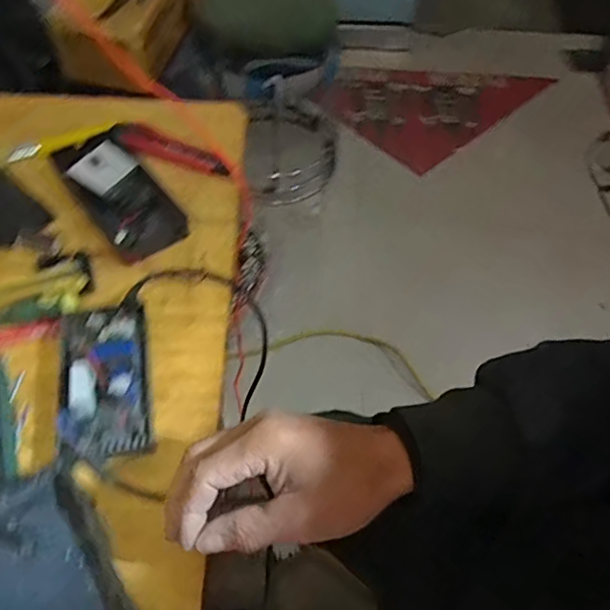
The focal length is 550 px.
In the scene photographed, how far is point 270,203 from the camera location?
4.480 ft

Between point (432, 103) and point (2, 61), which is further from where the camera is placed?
point (432, 103)

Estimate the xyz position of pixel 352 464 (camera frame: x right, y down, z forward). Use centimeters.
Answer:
(2.8, 9.4, 32.7)

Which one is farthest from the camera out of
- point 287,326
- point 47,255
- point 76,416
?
point 287,326

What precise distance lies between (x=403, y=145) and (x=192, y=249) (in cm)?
121.8

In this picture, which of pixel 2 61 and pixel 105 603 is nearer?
pixel 105 603

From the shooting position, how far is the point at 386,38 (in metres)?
1.753

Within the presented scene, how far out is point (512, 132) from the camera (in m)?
1.633

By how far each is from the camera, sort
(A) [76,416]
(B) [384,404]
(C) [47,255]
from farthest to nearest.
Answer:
(B) [384,404] → (C) [47,255] → (A) [76,416]

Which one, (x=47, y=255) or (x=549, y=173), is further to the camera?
(x=549, y=173)

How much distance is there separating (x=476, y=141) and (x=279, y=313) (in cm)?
85.3

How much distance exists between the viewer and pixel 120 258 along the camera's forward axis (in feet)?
1.791

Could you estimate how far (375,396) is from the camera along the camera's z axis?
1021mm

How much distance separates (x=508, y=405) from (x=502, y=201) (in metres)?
1.343

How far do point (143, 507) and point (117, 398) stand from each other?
3.27 inches

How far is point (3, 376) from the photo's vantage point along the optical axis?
463 mm

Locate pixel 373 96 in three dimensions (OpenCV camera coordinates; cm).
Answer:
(20.2, -61.3, 162.0)

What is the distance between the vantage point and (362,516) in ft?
1.064

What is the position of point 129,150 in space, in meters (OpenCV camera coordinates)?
(-0.198, -0.173, 0.619)

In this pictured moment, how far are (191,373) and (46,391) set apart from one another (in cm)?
12.1

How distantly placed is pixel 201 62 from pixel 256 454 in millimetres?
1034

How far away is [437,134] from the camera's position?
1548 mm

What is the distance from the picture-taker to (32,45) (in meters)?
1.298
